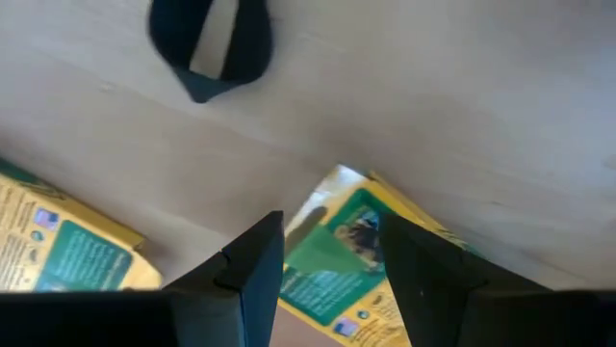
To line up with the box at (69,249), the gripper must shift left.
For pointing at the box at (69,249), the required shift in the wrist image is down.
